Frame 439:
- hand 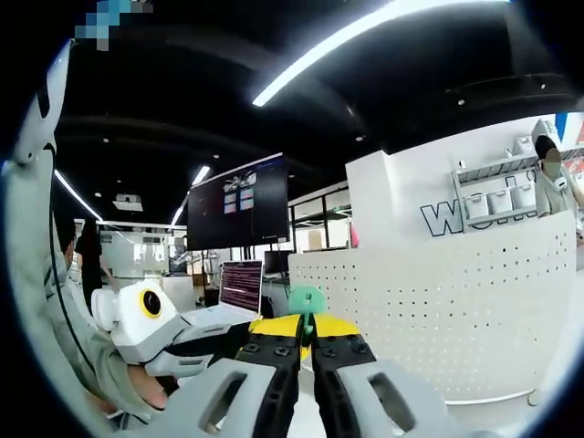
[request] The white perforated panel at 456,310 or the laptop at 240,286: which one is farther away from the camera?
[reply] The laptop sits farther back.
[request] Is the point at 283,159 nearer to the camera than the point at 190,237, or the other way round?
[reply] I'd say the point at 283,159.
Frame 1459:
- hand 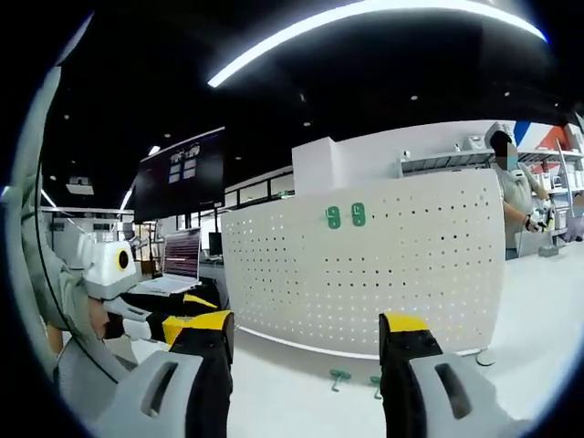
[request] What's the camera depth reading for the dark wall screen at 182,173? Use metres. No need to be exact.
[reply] It's 0.71 m away.
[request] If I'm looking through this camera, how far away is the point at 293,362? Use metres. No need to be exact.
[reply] The camera is 0.35 m from the point at 293,362.
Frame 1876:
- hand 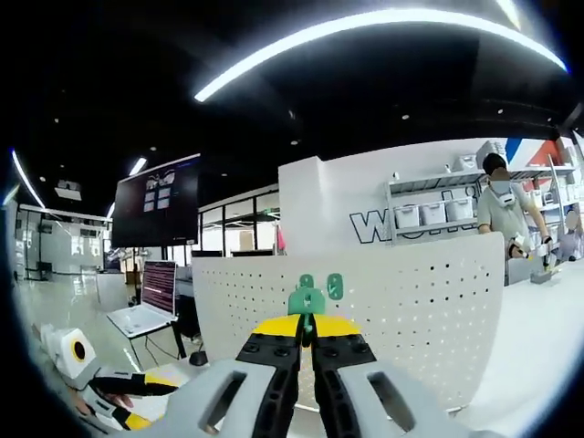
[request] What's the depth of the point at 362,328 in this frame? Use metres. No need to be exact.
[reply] 0.27 m, roughly.
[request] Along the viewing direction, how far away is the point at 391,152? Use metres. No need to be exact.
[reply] It's roughly 2.59 m from the lens.
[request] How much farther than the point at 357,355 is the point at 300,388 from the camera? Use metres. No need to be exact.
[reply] Looks like 0.24 m.
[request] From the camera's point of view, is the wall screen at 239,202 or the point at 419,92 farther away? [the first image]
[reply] The point at 419,92.
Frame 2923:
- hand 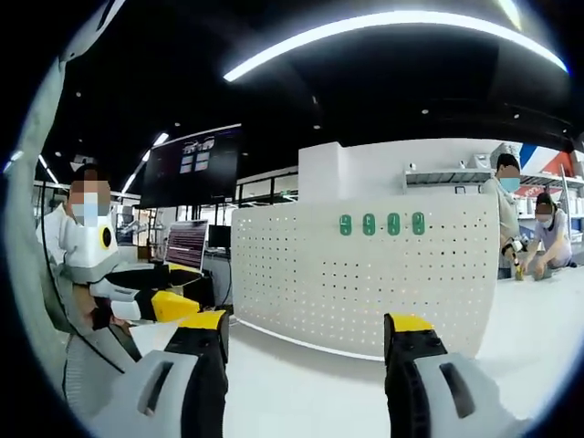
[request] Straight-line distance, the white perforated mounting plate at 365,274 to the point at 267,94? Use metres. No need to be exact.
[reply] Somewhere around 2.57 m.
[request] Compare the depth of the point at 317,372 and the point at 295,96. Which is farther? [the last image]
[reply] The point at 295,96 is farther.
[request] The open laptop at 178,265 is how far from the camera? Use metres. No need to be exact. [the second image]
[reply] Roughly 0.77 m from the viewpoint.
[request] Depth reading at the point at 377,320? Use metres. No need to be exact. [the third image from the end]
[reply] It's roughly 0.33 m from the lens.
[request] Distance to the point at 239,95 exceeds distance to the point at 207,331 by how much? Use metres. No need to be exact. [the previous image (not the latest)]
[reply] Estimated 1.37 m.
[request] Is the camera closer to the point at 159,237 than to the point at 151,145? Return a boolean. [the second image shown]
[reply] false
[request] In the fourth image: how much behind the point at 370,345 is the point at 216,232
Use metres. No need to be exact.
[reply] Around 2.38 m deeper.
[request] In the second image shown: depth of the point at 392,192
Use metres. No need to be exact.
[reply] Estimated at 0.32 m.
